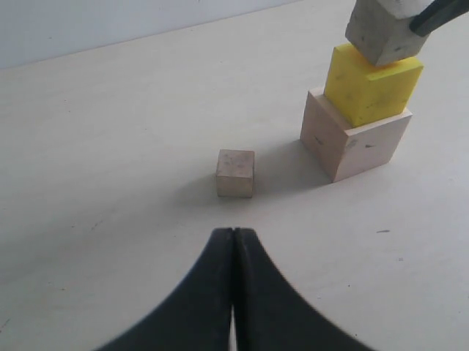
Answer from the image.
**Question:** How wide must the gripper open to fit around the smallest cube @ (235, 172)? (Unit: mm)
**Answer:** 40 millimeters

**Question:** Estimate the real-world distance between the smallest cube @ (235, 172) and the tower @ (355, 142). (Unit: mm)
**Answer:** 130 millimeters

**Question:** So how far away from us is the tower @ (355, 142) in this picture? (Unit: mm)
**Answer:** 377 millimeters

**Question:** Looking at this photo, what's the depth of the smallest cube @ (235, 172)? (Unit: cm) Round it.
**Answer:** 39 centimeters

